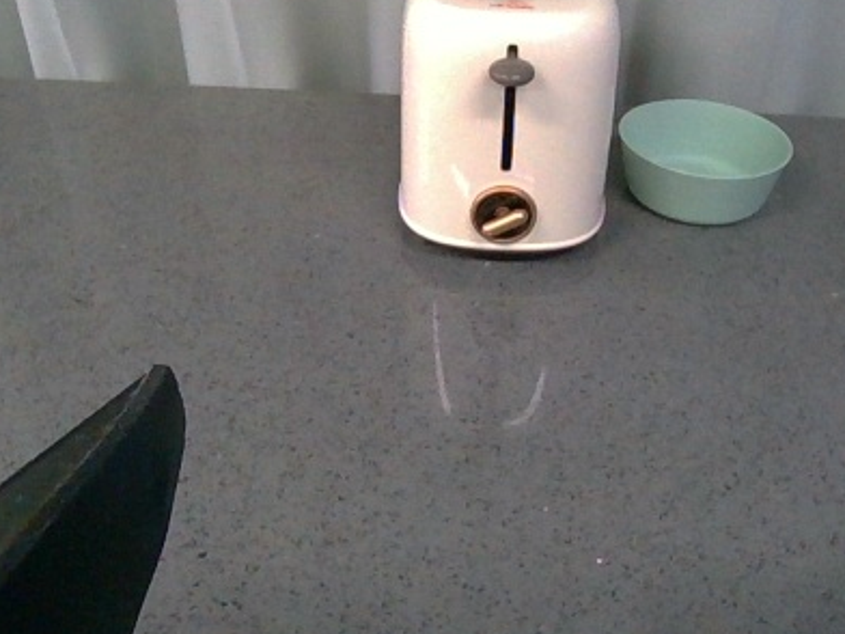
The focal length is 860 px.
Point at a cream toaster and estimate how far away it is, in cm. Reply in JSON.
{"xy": [511, 67], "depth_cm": 45.2}
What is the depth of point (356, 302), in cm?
51.9
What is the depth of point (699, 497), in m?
0.394
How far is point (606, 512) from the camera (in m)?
0.387
